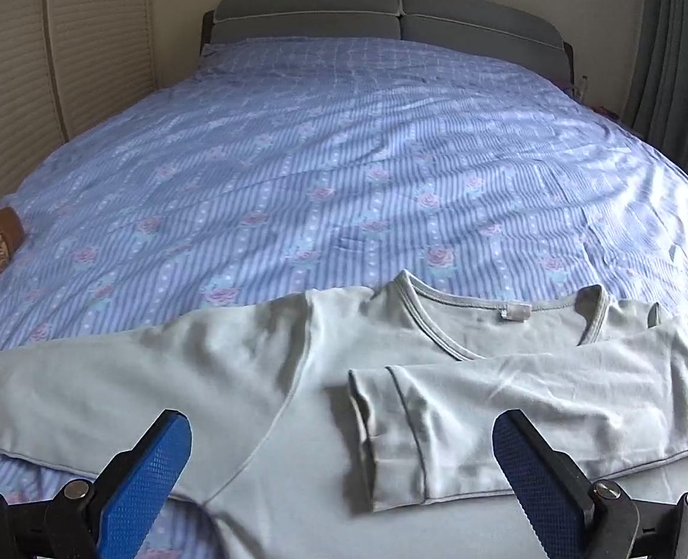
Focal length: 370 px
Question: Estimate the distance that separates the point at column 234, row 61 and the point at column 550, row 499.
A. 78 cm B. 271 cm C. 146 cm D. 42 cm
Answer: C

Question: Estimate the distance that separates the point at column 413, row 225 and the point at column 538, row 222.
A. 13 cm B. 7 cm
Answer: A

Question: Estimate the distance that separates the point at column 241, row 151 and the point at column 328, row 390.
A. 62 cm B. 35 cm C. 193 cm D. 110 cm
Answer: B

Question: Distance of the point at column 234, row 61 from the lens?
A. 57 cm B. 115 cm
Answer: B

